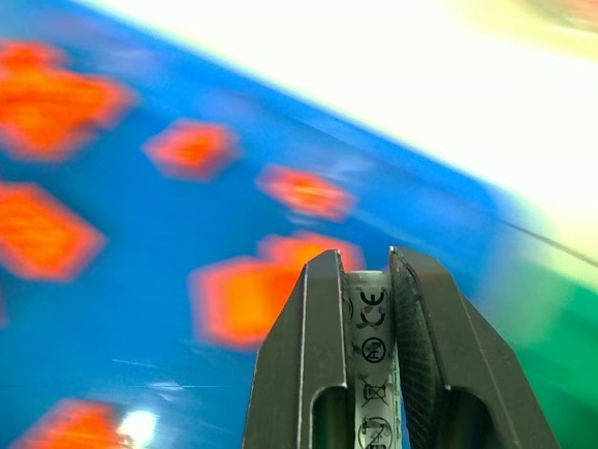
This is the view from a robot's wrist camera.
How far is the surface at (268, 356) from where the picture was taken? Tell me briefly. Answer: That's 0.064 metres.
Work out how far the surface at (317, 311) is from the camera's viewpoint. Tell me briefly. Answer: About 0.069 metres.
What is the depth value of the surface at (27, 189)? Tell me briefly. Answer: 0.225 metres.
What depth does the camera see the surface at (181, 150) at? Tell me briefly. Answer: Around 0.239 metres.
Report the point-to-point distance between the surface at (181, 150) and the surface at (268, 356). Tell me briefly. Answer: Best guess: 0.197 metres.
